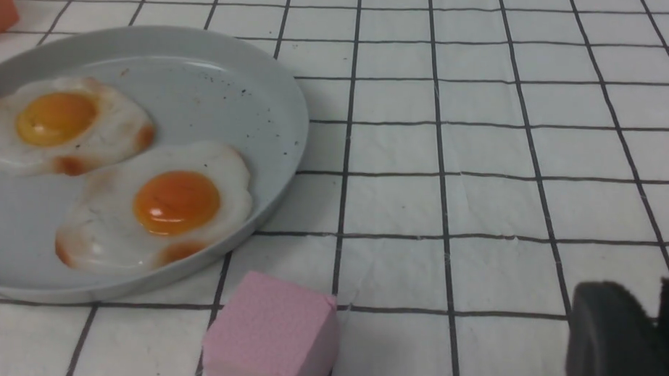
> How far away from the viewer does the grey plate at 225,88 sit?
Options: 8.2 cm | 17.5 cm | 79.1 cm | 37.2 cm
37.2 cm
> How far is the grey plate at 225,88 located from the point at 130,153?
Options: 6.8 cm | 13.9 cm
6.8 cm
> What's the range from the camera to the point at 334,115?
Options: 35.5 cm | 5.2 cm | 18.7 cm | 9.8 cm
35.5 cm
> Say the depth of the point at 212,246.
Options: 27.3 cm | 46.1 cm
27.3 cm
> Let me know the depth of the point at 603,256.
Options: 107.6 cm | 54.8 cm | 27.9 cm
27.9 cm
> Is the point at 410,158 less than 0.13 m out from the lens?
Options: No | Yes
No
